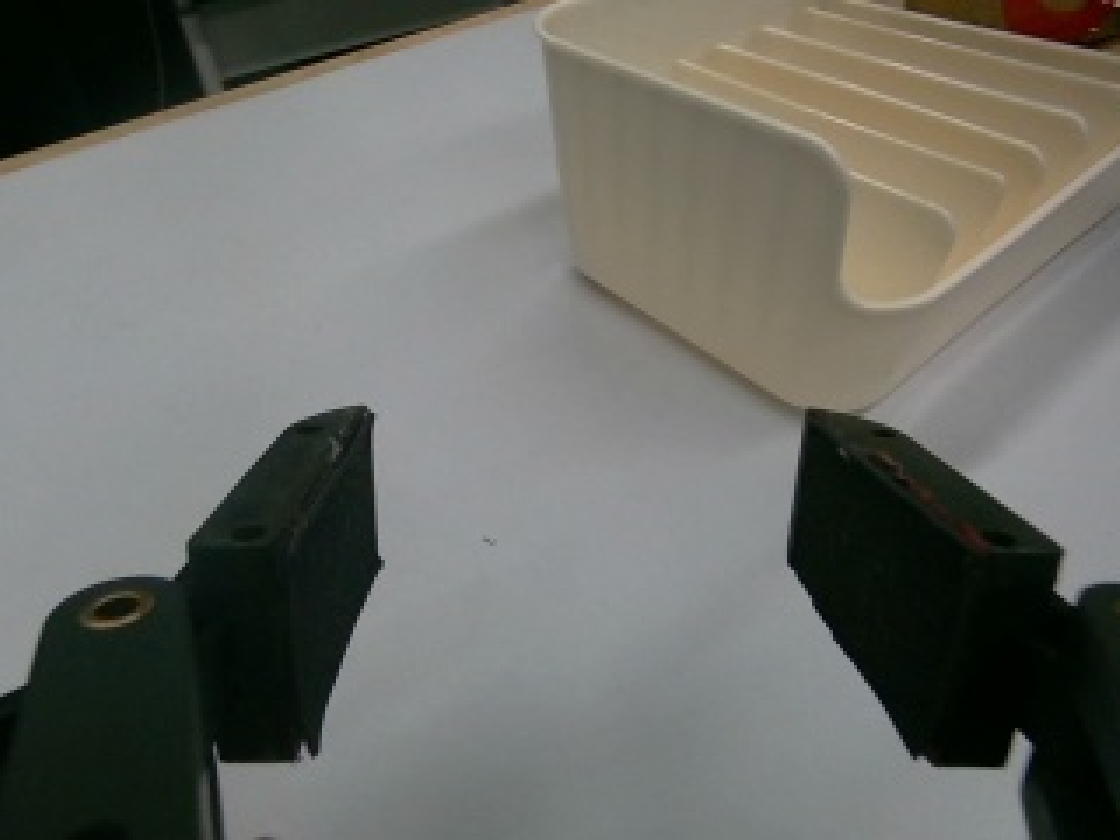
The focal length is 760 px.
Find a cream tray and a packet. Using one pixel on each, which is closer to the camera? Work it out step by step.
Cream tray: at (785, 201), depth ≈ 19.3 cm
Packet: at (1090, 33), depth ≈ 28.9 cm
Compare the depths: 19.3 < 28.9
Answer: cream tray
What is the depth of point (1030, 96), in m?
0.26
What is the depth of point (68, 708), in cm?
5.6
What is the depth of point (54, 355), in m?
0.29
